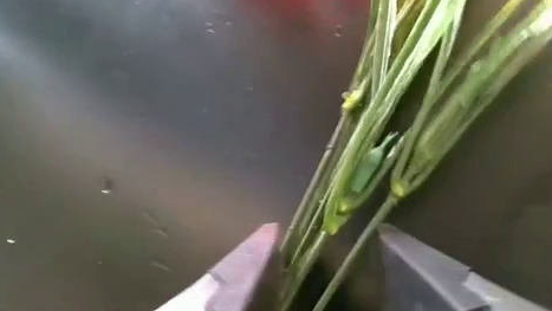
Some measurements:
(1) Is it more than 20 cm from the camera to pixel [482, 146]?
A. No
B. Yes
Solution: A
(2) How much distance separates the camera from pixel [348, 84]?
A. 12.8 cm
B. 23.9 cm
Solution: A
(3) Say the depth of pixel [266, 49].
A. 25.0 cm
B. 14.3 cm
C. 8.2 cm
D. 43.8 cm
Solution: B
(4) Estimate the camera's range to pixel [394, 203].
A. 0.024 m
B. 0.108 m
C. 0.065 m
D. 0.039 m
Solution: B
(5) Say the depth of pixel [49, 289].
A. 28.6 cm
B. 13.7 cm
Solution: B
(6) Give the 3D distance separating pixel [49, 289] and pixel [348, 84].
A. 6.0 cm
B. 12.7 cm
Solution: B
